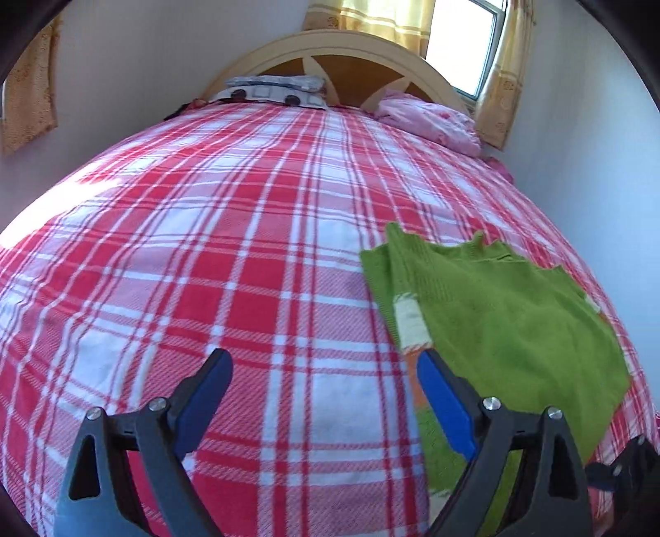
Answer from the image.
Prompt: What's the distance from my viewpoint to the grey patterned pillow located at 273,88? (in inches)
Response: 36.9 inches

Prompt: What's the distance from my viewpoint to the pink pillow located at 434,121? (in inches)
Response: 37.1 inches

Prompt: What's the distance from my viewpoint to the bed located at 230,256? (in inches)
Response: 7.5 inches

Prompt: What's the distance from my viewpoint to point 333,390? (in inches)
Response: 5.2 inches

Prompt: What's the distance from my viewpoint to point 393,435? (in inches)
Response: 4.6 inches

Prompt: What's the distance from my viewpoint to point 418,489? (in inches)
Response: 3.7 inches

